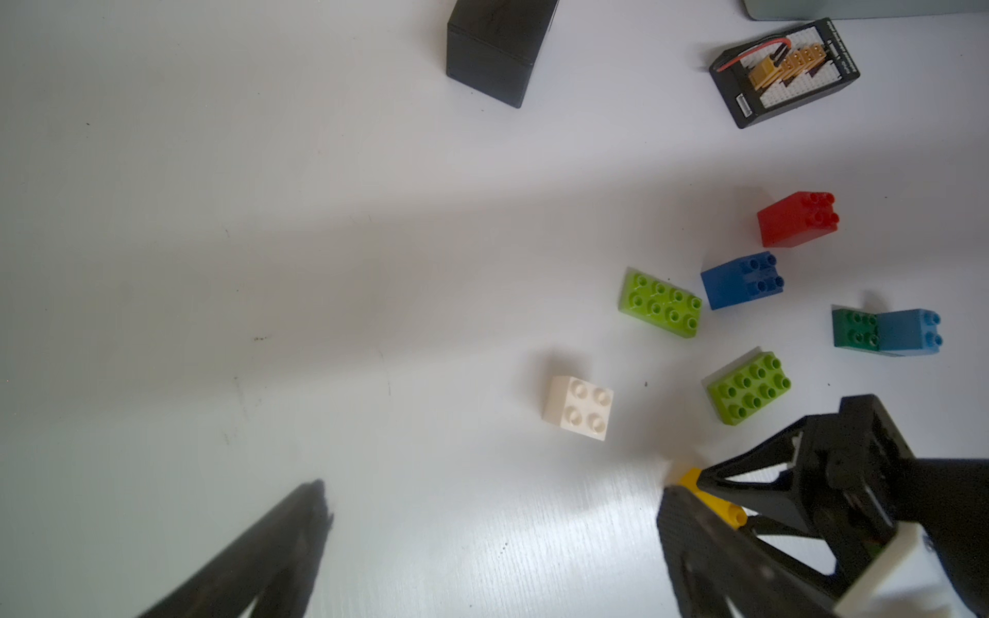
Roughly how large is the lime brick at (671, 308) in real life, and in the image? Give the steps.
Physical size: about 6.3 cm
Endpoints: (623, 289), (699, 319)
Size in pixels = sqrt((699 - 623)^2 + (319 - 289)^2) = 82 px
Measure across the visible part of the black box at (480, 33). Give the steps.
Physical size: about 6.7 cm
Endpoints: (448, 22), (537, 54)
Size in pixels = sqrt((537 - 448)^2 + (54 - 22)^2) = 95 px
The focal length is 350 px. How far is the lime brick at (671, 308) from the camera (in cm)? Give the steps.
Depth = focal length * physical size / size in pixels = 350 * 6.3 / 82 = 26.9 cm
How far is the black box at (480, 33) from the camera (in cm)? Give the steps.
Depth = focal length * physical size / size in pixels = 350 * 6.7 / 95 = 24.7 cm
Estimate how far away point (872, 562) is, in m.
0.151
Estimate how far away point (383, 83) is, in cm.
28.0
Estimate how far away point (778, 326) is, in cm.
29.8
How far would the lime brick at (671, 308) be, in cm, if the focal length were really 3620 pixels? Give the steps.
Depth = focal length * physical size / size in pixels = 3620 * 6.3 / 82 = 278.1 cm
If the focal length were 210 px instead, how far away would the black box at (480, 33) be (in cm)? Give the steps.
Depth = focal length * physical size / size in pixels = 210 * 6.7 / 95 = 14.8 cm
